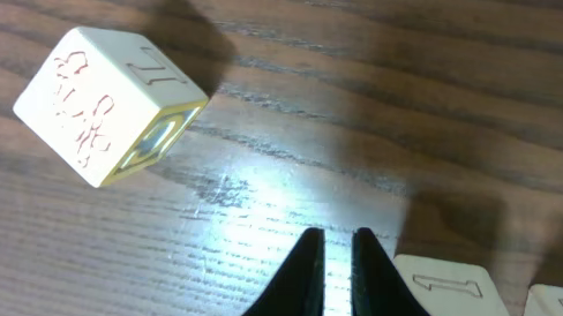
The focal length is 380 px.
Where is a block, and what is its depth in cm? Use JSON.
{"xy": [110, 103], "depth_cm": 9.2}
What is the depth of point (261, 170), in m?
0.121
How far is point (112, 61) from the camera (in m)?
0.091
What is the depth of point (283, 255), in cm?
12.5
